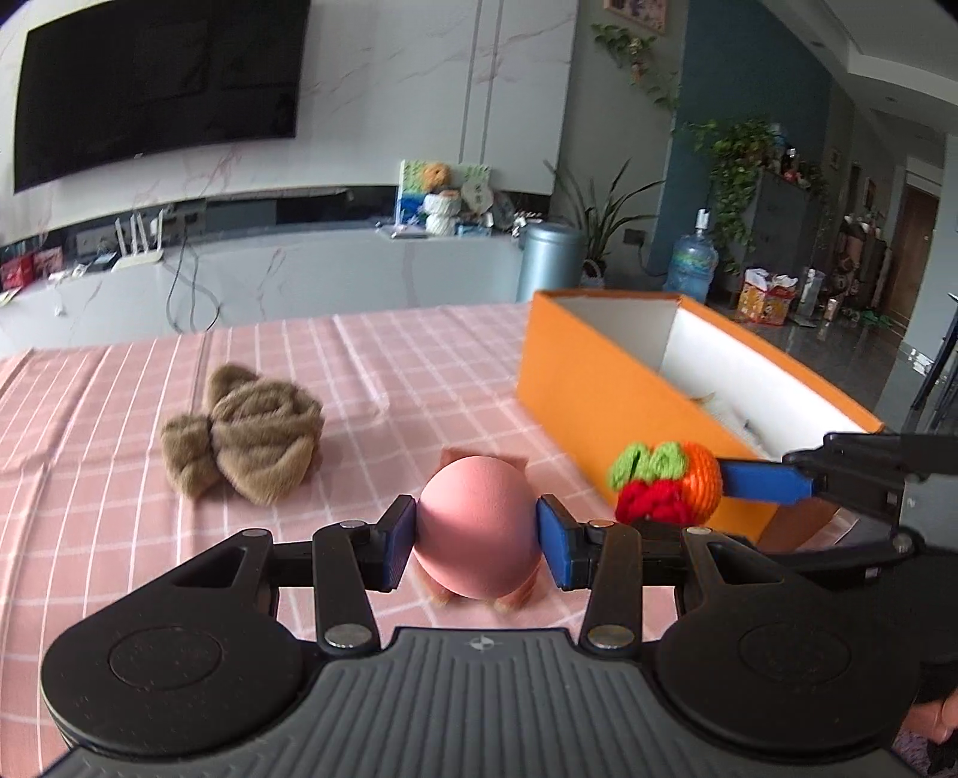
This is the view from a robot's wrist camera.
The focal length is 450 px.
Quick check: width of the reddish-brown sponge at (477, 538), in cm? Approx. 3.4 cm.
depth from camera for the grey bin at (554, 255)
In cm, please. Approx. 158.2 cm.
